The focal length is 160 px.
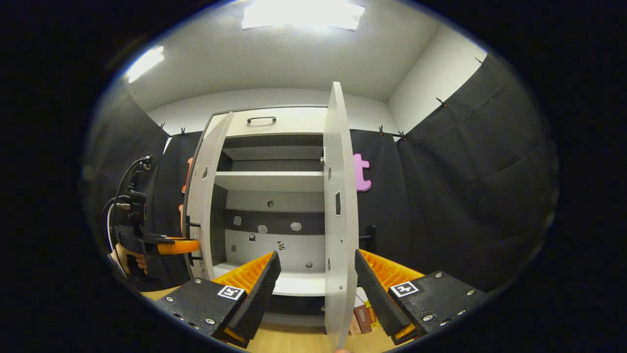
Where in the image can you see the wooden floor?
(294, 340)

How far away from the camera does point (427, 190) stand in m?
0.328

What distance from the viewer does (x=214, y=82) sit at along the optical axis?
2.061ft

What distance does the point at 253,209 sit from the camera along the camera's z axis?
0.279 meters

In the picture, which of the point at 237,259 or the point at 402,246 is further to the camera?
the point at 402,246

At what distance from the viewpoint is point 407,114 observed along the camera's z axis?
644mm

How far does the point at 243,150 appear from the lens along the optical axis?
25.5cm

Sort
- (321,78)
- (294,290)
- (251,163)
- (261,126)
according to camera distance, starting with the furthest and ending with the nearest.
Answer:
(321,78) → (251,163) → (261,126) → (294,290)

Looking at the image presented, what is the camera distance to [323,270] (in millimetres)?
237

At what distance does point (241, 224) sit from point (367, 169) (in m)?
0.348

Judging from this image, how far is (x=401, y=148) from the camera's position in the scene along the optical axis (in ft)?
1.523

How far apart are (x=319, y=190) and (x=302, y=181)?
67 mm

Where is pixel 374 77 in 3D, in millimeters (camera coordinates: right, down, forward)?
(337, -655, 652)

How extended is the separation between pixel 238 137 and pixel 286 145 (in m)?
0.079

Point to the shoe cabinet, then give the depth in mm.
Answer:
(264,120), 215 mm

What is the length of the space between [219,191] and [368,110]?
0.877 metres

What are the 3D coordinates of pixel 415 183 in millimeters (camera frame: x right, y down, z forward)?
(285, 11, 378)

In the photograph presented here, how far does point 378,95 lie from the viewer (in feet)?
2.616
